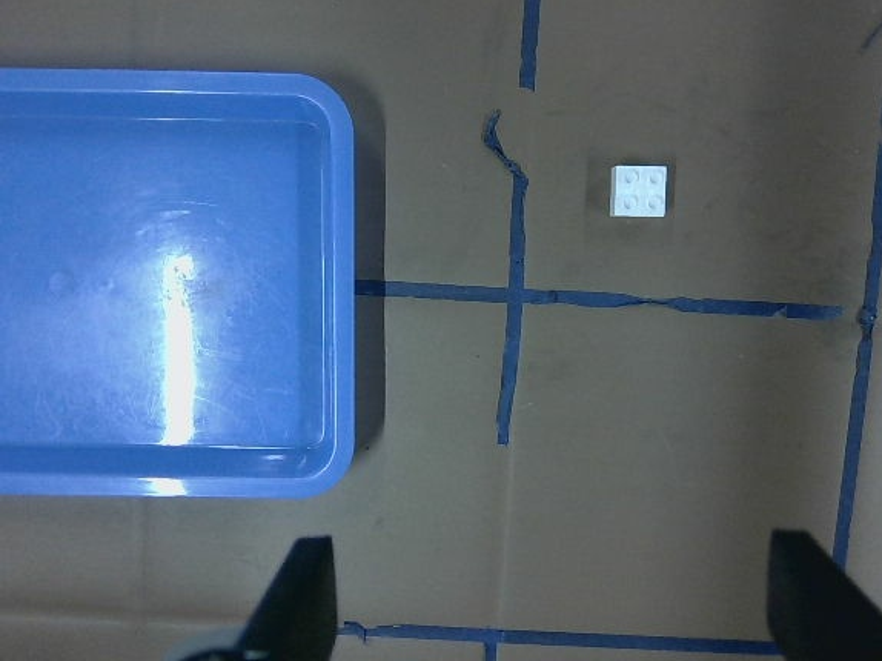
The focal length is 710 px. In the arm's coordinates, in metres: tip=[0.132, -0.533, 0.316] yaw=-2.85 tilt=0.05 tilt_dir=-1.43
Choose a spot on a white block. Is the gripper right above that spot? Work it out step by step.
White block: pixel (636, 185)
Where the gripper would land: (511, 359)
Offset right in the image ≈ 0.081 m
Offset up in the image ≈ 0.113 m
Image right, in the arm's axes = (cos(yaw), sin(yaw)) = (cos(-2.85), sin(-2.85)) = (-0.958, -0.287)
Image up, in the arm's axes = (-sin(yaw), cos(yaw)) = (0.287, -0.958)
Move = offset right × image right + offset up × image up = 0.081 × (-0.958, -0.287) + 0.113 × (0.287, -0.958) = (-0.045, -0.132) m
Target = tip + move = (0.132, -0.533) + (-0.045, -0.132) = (0.087, -0.665) m
Length of the move = √((-0.045)² + (-0.132)²) = 0.139 m
Lined up (within 0.02 m)? 0.139 ≥ 0.02, so no
